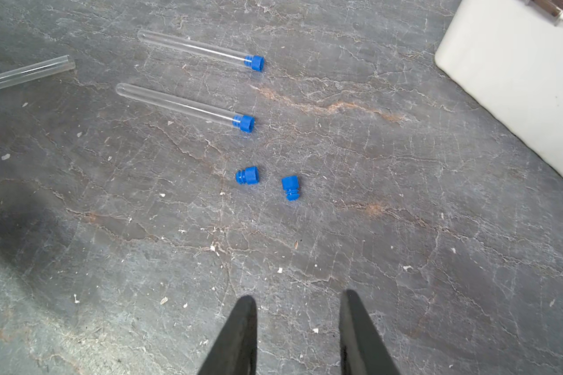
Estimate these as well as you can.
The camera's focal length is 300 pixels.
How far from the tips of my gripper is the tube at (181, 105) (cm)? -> 28.8 cm
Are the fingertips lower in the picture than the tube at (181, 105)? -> yes
